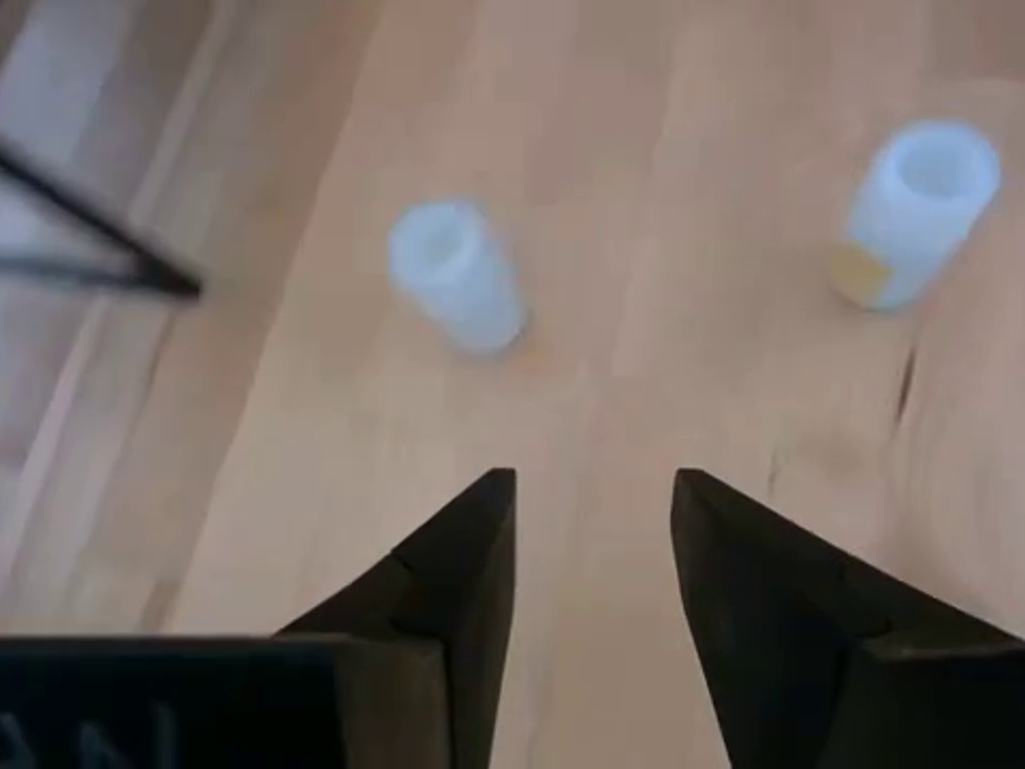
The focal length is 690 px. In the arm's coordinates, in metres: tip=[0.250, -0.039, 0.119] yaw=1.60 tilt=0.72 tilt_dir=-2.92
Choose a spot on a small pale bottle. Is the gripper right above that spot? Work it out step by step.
Small pale bottle: at (934, 180)
Spot straight below the gripper: (624, 583)
Gap right in the image ≈ 0.091 m
Gap up in the image ≈ 0.098 m
Image right, in the arm's axes = (cos(yaw), sin(yaw)) = (cos(1.60), sin(1.60)) = (-0.029, 1.000)
Image up, in the arm's axes = (-sin(yaw), cos(yaw)) = (-1.000, -0.029)
Move = gap right · image right + gap up · image up = 0.091 · (-0.029, 1.000) + 0.098 · (-1.000, -0.029) = (-0.101, 0.088) m
New position = tip + move = (0.250, -0.039) + (-0.101, 0.088) = (0.149, 0.049) m
Length of the move = √((-0.101)² + 0.088²) = 0.134 m
Lined up (within 0.02 m)? 0.134 ≥ 0.02, so no
